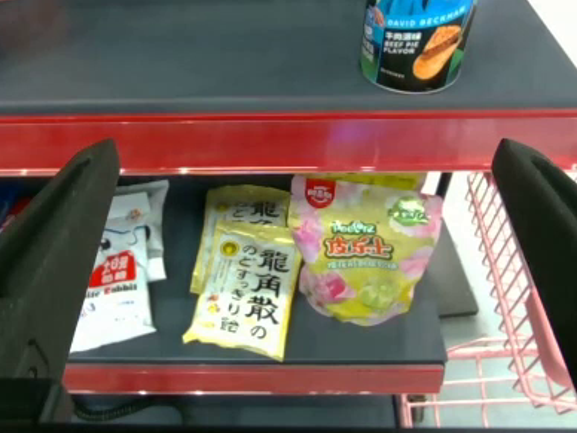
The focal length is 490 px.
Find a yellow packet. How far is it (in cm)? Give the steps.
Position in the image: (243, 311)
Edge pixels: (233, 347), (257, 224)
Span in the image = √((257 - 233)² + (347 - 224)²) = 125 px
True span ≈ 18.6 cm
Depth = focal length · true span / span in the image = 490 · 18.6 / 125 = 72.9 cm
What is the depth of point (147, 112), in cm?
31.0
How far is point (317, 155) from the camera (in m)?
0.316
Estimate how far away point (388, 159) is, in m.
0.318
